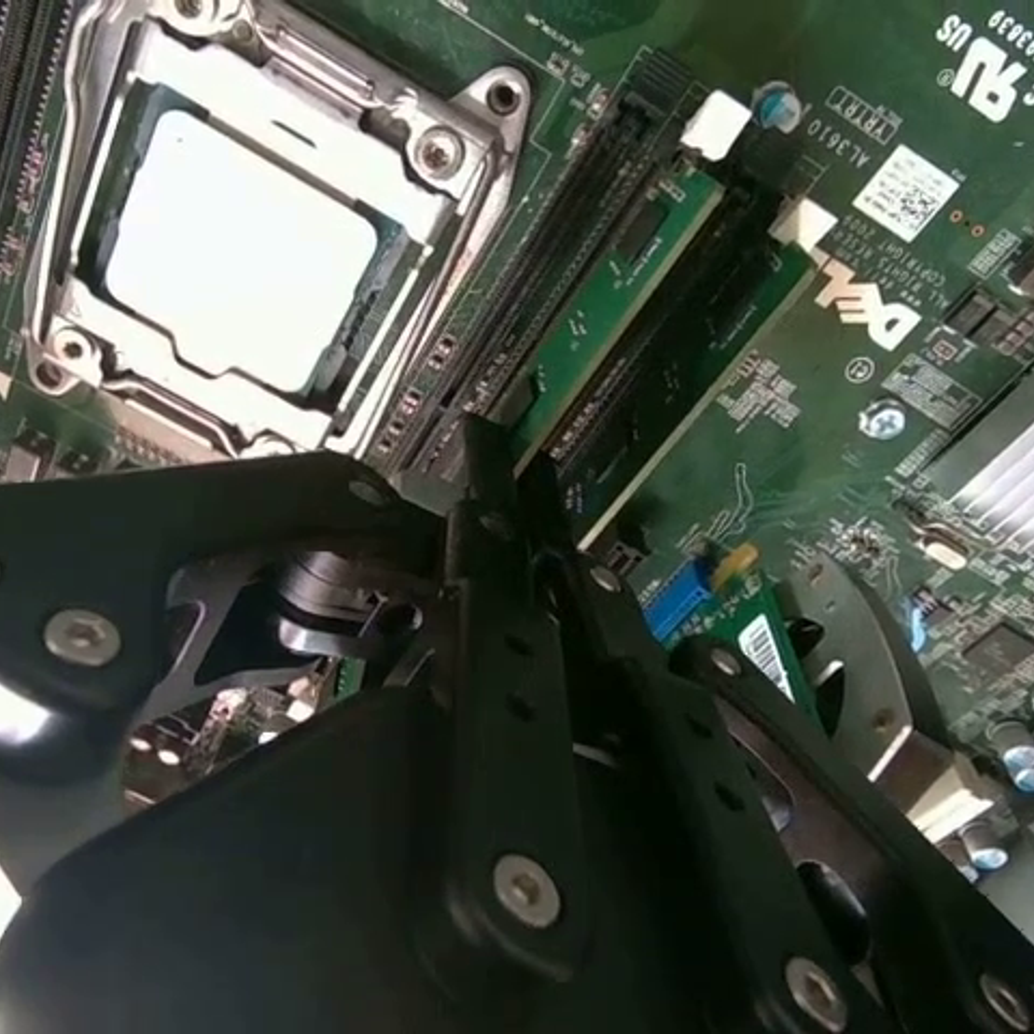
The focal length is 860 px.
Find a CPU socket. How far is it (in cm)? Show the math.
Location: (274, 210)
Endpoints: (53, 187), (459, 286)
Size in the image = sqrt((459 - 53)^2 + (286 - 187)^2) = 418 px
Real size ≈ 7.8 cm
Distance from the camera = focal length * real size / size in the image = 860 * 7.8 / 418 = 16.0 cm
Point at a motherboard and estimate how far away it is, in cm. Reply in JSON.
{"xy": [772, 263], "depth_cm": 13.3}
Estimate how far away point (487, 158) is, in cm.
14.4
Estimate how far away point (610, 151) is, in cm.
14.3
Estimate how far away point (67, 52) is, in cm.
14.6
